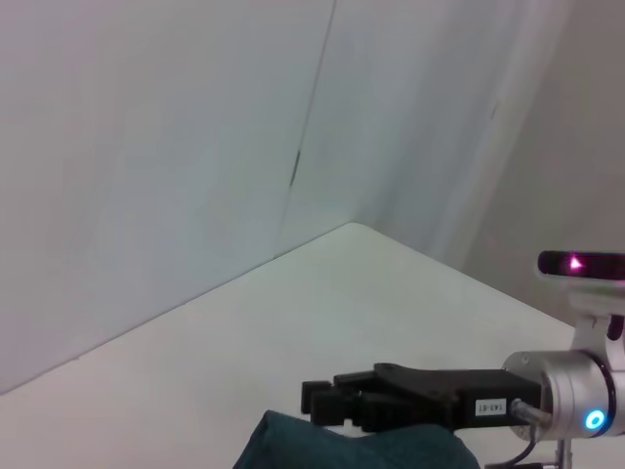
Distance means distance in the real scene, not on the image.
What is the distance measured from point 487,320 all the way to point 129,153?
19.85 inches

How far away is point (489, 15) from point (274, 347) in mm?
696

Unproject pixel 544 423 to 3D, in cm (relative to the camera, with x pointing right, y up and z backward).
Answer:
(15.2, -11.9, -38.3)

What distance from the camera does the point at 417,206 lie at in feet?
3.79

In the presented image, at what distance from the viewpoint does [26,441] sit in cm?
44.7

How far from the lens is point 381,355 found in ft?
2.12

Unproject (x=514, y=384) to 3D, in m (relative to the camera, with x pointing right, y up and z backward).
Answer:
(0.133, -0.094, -0.383)

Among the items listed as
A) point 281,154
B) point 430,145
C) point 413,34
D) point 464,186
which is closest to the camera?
point 281,154

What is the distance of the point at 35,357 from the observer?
490 millimetres

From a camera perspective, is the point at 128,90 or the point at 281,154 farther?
the point at 281,154

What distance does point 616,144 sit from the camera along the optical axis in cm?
150.1

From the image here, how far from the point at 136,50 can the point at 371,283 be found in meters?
0.45

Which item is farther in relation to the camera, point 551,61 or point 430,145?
point 551,61

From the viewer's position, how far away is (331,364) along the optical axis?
61.0cm

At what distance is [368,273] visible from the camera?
2.611 feet

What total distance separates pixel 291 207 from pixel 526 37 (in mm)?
774

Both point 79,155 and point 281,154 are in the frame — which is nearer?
point 79,155

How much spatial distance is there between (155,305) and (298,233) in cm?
24.5

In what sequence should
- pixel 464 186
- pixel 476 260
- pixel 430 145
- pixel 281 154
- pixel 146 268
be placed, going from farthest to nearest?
pixel 476 260 → pixel 464 186 → pixel 430 145 → pixel 281 154 → pixel 146 268

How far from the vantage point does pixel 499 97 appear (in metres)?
1.28

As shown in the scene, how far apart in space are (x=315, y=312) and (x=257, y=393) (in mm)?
159

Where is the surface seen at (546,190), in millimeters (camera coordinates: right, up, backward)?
(645, 128, -1611)

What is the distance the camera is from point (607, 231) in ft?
5.13
